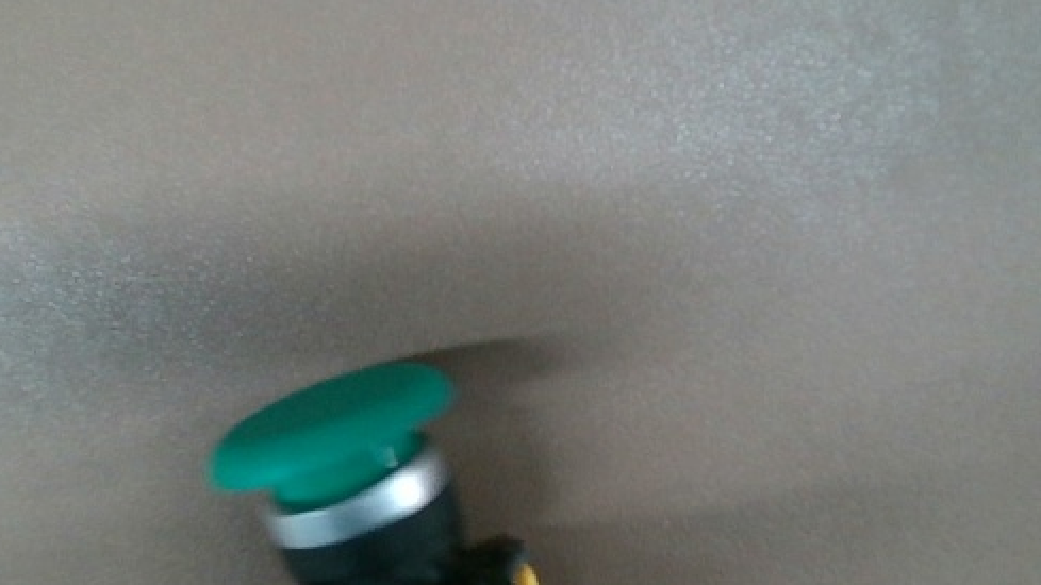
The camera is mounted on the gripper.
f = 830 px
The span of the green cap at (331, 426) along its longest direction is 3.8 cm.
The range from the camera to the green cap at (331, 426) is 12.2 cm.
